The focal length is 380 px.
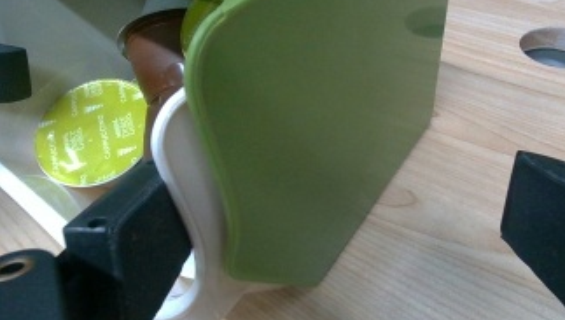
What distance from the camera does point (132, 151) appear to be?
0.17m

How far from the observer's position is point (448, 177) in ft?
0.62

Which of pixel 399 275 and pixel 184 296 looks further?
pixel 399 275

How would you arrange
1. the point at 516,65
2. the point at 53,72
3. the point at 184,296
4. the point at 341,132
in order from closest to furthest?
1. the point at 184,296
2. the point at 341,132
3. the point at 53,72
4. the point at 516,65

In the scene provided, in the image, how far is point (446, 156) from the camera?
0.647 ft

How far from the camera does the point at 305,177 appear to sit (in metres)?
0.12

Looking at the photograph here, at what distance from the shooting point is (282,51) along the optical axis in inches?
3.41

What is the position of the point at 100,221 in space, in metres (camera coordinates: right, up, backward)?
(-0.029, -0.010, -0.064)

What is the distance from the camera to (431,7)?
15.2cm

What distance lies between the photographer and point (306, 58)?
0.10 meters

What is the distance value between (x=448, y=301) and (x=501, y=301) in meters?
0.02

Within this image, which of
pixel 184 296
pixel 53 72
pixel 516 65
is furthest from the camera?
pixel 516 65

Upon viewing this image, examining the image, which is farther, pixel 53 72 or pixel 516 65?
pixel 516 65

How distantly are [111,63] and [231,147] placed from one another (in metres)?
0.14

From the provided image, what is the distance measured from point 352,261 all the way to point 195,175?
0.362ft

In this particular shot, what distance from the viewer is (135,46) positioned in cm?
16.6

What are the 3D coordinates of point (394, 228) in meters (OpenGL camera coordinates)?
(0.053, -0.032, -0.176)

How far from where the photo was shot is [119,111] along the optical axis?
0.18 m

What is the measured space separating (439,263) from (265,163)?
10.5cm

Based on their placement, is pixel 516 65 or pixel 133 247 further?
pixel 516 65

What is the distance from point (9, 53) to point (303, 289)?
14.7 cm

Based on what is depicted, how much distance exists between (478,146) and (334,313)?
118 millimetres

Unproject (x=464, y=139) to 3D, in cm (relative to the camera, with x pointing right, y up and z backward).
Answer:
(10.1, 1.2, -20.3)
